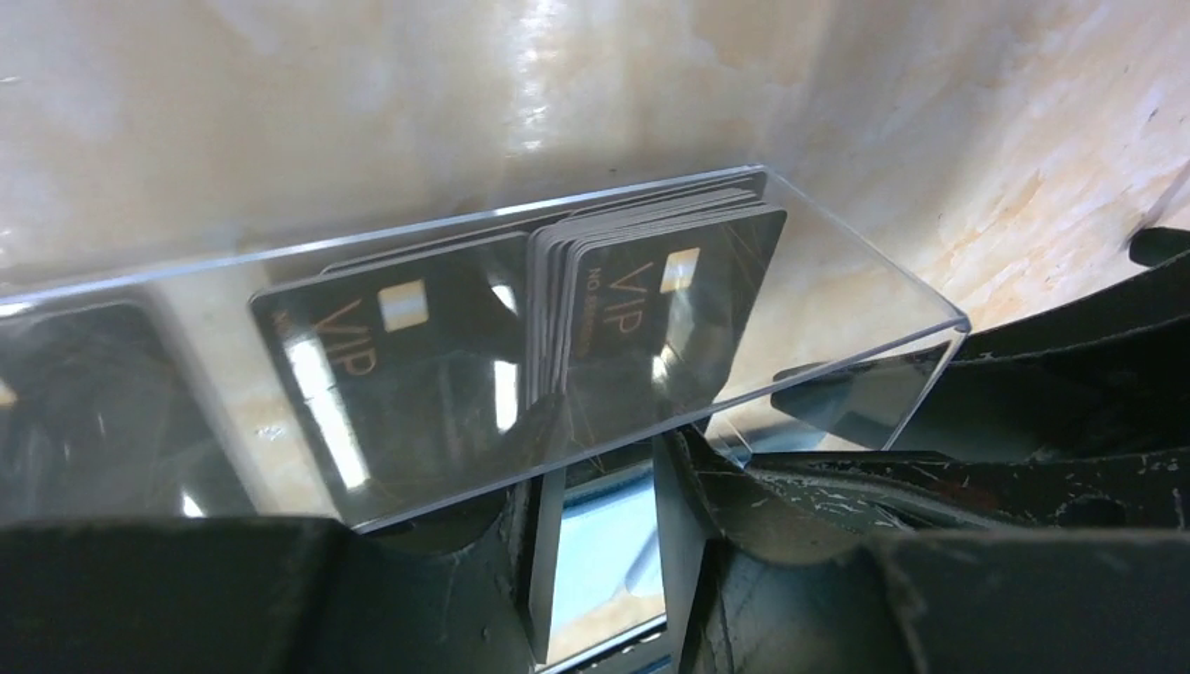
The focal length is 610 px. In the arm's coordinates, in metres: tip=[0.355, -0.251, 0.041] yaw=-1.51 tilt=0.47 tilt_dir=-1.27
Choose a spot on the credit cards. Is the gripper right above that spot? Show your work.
Credit cards: at (658, 302)
Where the gripper would land: (565, 353)
Gap right in the picture ≈ 0.022 m
Gap up in the picture ≈ 0.018 m
Picture right, in the arm's axes = (cos(yaw), sin(yaw)) = (cos(-1.51), sin(-1.51)) = (0.061, -0.998)
Picture up, in the arm's axes = (-sin(yaw), cos(yaw)) = (0.998, 0.061)
Move = gap right × picture right + gap up × picture up = 0.022 × (0.061, -0.998) + 0.018 × (0.998, 0.061) = (0.019, -0.021) m
New position = tip + move = (0.355, -0.251) + (0.019, -0.021) = (0.374, -0.272) m
Distance to move = √(0.019² + (-0.021)²) = 0.028 m
Lined up (within 0.02 m)? 0.028 ≥ 0.02, so no
